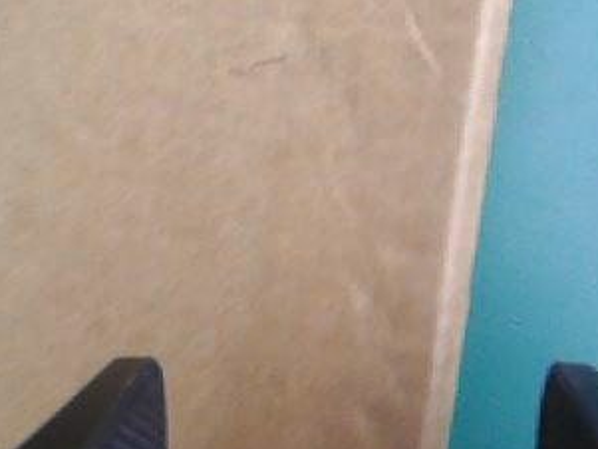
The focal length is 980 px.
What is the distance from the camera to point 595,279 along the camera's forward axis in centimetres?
24.3

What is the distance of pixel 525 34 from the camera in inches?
9.69

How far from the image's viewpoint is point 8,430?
0.169m

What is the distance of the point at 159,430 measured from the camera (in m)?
0.119

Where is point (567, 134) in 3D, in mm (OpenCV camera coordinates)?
(68, -23, 244)

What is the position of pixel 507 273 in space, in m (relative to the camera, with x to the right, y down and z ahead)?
(0.052, 0.012, 0.246)

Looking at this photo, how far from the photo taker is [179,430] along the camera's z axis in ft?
0.518

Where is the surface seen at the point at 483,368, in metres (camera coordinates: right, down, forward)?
(0.046, 0.036, 0.246)

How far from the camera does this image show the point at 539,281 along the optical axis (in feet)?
0.803

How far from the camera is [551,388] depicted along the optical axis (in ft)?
0.372

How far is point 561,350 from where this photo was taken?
24.3cm

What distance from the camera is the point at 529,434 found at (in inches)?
9.59
